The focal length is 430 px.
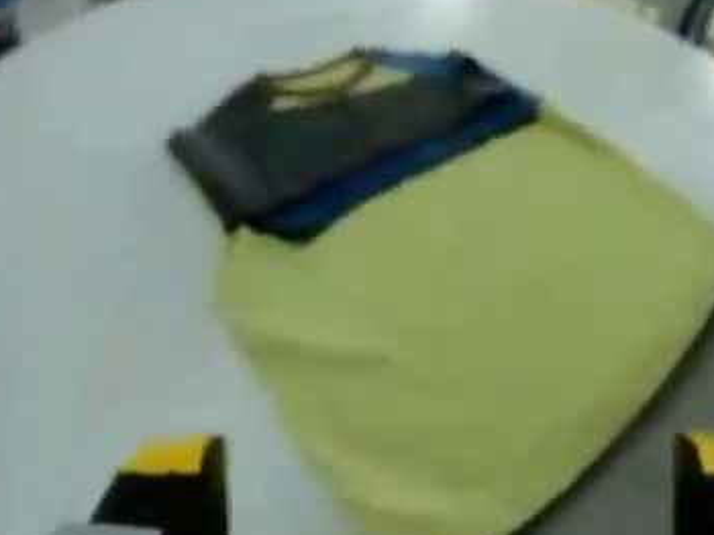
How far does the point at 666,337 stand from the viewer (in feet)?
0.743

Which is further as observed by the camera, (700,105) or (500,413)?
(700,105)

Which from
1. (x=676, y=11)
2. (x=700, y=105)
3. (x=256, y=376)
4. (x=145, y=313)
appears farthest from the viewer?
(x=676, y=11)

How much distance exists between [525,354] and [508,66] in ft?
1.227

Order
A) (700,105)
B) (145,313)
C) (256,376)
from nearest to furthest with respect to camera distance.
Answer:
1. (256,376)
2. (145,313)
3. (700,105)

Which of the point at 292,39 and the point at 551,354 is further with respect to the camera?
the point at 292,39

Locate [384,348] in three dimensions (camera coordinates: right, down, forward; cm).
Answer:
(1.5, 4.5, 24.0)

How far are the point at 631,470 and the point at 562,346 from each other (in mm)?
86

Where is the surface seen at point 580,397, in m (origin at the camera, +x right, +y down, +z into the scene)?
(0.121, 0.074, 0.211)

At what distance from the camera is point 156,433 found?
0.701ft

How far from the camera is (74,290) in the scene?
0.908 feet

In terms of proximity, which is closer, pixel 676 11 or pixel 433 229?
pixel 433 229

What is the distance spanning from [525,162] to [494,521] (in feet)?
0.910

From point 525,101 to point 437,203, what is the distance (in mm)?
166

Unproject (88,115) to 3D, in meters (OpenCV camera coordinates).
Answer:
(-0.337, -0.176, 0.433)

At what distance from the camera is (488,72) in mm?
410

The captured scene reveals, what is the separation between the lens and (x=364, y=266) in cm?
27.7

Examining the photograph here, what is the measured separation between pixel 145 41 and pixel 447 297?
620 mm

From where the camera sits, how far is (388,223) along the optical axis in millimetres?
298

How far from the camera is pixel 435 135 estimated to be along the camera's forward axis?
35.3cm

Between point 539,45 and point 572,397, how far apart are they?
48.9 cm

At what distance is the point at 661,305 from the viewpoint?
242 mm

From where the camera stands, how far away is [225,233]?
29.2 centimetres
